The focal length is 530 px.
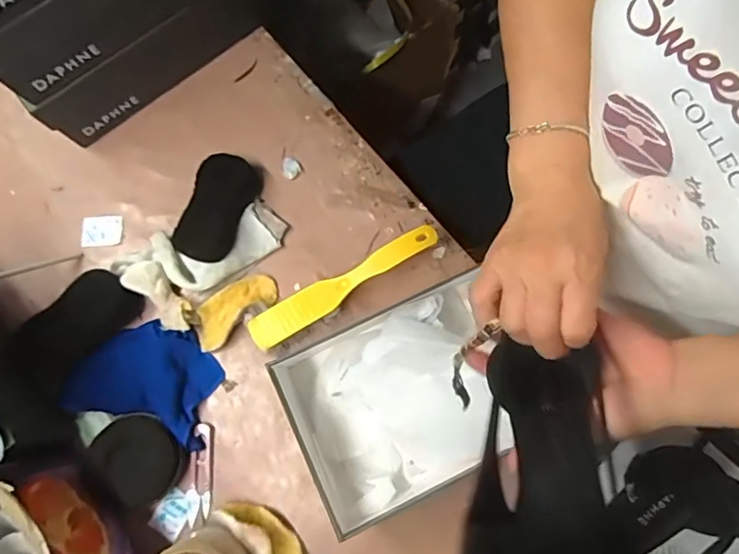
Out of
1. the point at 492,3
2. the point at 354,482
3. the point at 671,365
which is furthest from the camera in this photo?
the point at 492,3

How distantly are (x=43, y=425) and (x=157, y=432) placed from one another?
0.111 metres

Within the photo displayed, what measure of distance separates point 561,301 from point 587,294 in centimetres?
1.6

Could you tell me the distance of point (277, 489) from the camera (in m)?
0.583

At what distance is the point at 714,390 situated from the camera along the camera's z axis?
323mm

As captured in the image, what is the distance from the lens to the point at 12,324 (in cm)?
58.9

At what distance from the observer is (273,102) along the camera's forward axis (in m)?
0.667

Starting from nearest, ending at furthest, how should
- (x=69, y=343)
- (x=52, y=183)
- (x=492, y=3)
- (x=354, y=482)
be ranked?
(x=354, y=482) → (x=69, y=343) → (x=52, y=183) → (x=492, y=3)

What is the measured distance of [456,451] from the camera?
1.681 ft

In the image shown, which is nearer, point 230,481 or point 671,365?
point 671,365

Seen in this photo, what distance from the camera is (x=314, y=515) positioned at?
0.577 meters

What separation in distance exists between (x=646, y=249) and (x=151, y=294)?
1.618 feet

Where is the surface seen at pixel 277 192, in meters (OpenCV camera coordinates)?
(-0.108, -0.101, 0.646)

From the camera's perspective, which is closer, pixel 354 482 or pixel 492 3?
pixel 354 482

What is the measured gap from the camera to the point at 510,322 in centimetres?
33.5

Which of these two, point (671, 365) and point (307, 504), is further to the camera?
point (307, 504)

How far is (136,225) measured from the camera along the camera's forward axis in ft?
2.161

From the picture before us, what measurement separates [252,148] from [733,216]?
536 millimetres

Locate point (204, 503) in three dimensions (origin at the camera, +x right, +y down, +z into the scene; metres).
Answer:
(-0.175, 0.243, 0.591)

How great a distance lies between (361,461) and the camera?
56.3 centimetres

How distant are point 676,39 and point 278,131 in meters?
0.502

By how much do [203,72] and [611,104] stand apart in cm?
55.0

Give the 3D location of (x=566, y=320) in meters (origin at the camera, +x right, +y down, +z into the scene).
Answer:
(0.120, 0.026, 0.314)
